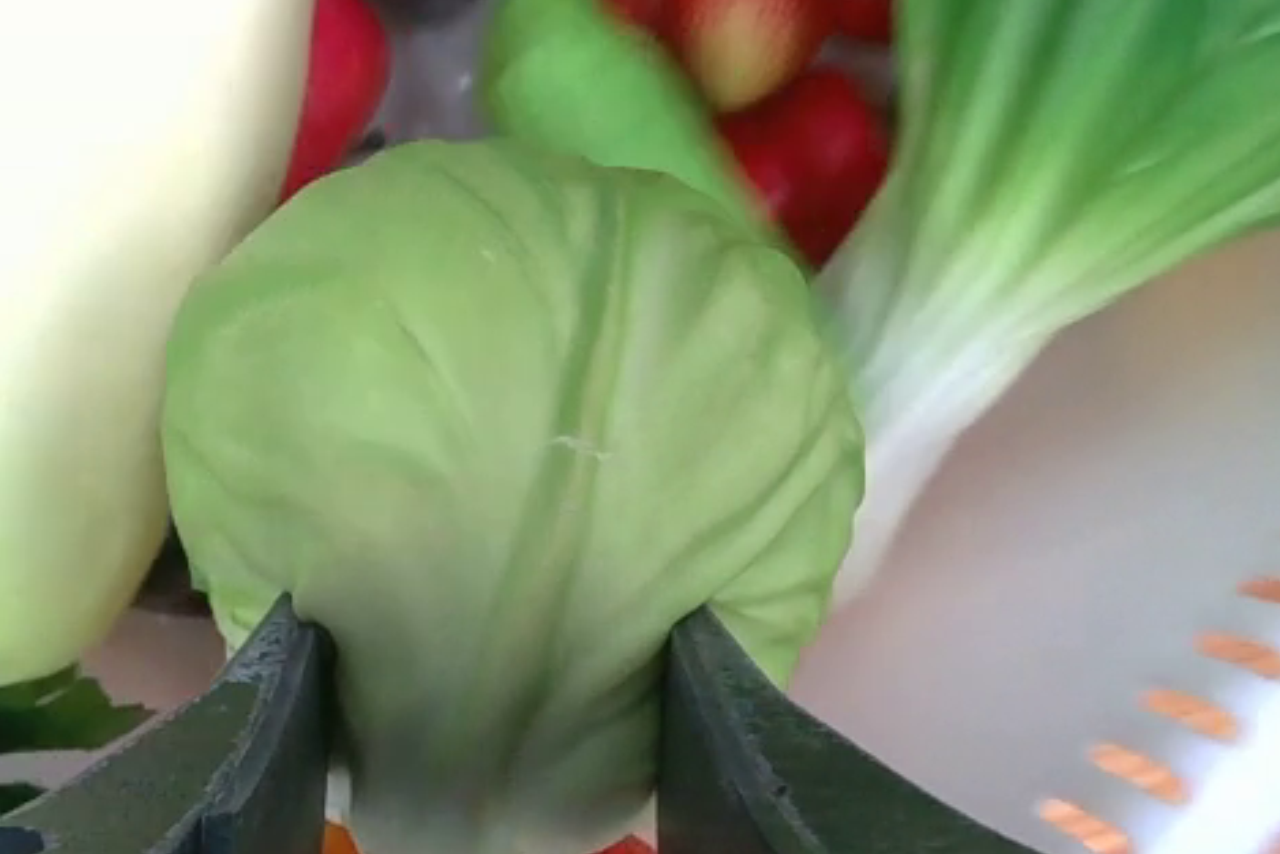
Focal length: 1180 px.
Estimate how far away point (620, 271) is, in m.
0.132
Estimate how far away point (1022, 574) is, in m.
0.227
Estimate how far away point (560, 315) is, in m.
0.129
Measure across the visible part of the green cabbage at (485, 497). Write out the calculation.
Real span: about 7.3 cm
Endpoints: (305, 613), (809, 292)
Span in pixels = sqrt((809 - 305)^2 + (613 - 292)^2) = 598 px
